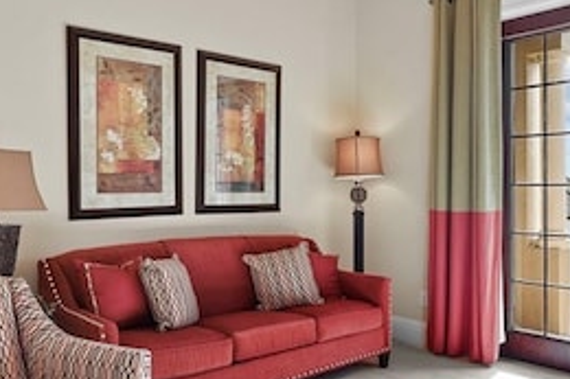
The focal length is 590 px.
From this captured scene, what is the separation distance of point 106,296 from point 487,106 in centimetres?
257

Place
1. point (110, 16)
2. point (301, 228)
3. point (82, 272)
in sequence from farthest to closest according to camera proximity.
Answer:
point (301, 228)
point (110, 16)
point (82, 272)

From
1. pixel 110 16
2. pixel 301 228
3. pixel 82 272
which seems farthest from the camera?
pixel 301 228

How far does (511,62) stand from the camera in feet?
12.9

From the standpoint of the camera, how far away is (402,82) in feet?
14.8

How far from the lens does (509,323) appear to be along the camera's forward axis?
394 centimetres

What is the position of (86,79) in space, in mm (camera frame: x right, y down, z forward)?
(-1114, -635, 3580)

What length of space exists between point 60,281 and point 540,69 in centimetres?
319

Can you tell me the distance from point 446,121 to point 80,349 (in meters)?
2.79

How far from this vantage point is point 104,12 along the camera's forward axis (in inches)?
144

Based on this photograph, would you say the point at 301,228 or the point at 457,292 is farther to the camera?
the point at 301,228

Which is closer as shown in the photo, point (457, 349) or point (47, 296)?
point (47, 296)

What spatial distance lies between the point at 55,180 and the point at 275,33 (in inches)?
74.8

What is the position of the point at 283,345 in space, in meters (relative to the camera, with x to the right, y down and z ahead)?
(0.02, 0.86, 3.29)

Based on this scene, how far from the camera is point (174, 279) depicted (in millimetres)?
3291

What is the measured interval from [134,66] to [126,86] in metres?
0.14

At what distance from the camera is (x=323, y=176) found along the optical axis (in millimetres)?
4764

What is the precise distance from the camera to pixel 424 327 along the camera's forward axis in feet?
14.1

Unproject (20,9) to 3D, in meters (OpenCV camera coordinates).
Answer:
(-1.39, -0.97, 3.38)

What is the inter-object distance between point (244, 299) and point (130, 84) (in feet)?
4.91

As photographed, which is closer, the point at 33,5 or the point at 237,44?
the point at 33,5

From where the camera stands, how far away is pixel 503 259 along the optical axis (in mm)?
3915

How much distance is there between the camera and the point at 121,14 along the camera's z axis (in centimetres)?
374
